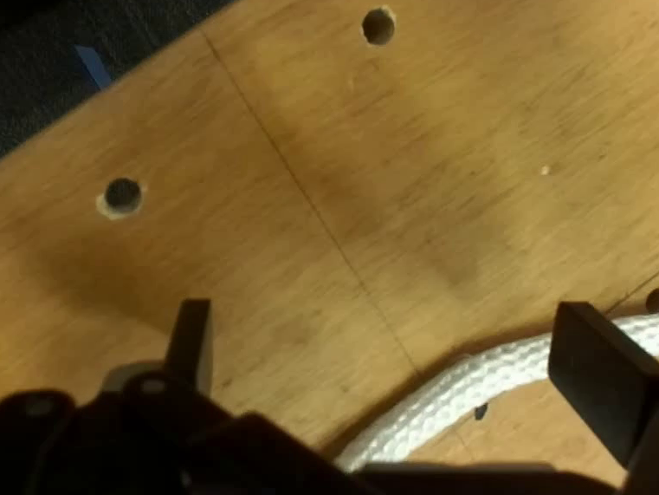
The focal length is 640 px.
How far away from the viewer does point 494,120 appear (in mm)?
190

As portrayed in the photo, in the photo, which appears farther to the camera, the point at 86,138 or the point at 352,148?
the point at 352,148

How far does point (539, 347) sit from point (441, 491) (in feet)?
0.39

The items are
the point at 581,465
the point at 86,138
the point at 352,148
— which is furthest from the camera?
the point at 581,465

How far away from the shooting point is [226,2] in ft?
3.47

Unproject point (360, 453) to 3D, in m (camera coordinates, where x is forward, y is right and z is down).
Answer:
(0.193, 0.009, 0.061)

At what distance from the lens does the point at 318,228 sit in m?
0.18

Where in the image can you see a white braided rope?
[442,396]

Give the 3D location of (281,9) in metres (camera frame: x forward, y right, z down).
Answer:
(0.162, -0.012, -0.061)

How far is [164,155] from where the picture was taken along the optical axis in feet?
0.53

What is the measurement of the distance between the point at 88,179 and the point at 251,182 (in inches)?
1.67

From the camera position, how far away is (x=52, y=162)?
15.2 centimetres

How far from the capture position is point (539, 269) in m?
0.21

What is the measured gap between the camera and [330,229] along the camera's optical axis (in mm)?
180

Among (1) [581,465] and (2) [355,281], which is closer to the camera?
(2) [355,281]

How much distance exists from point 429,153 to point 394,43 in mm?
33

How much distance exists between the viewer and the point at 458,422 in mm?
211

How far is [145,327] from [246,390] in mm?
36
